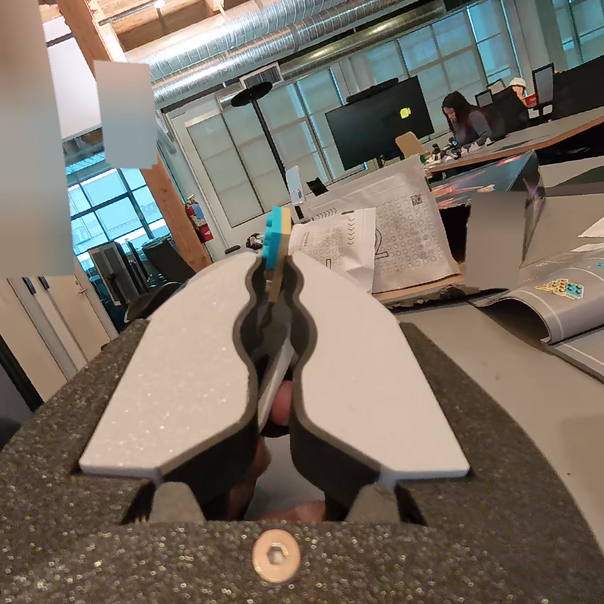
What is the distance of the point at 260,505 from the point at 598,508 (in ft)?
0.553

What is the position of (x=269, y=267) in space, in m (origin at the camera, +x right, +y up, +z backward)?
(-0.012, 0.012, -0.135)

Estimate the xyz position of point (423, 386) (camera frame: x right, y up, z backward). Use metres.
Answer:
(0.024, -0.017, -0.082)

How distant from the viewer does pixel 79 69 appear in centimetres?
353.2

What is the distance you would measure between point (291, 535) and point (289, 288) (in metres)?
0.079

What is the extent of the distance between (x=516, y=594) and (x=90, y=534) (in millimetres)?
55

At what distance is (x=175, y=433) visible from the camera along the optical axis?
6.8cm

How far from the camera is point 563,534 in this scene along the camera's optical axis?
0.061 m

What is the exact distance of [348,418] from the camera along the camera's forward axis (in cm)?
7.4

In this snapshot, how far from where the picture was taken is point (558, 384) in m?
0.247

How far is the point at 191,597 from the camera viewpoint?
4.7cm

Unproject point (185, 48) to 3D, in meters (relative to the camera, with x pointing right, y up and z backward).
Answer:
(-1.296, 2.781, -4.104)

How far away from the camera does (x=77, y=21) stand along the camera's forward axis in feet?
8.417

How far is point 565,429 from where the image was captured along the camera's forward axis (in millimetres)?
216

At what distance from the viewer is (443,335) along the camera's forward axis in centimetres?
35.5
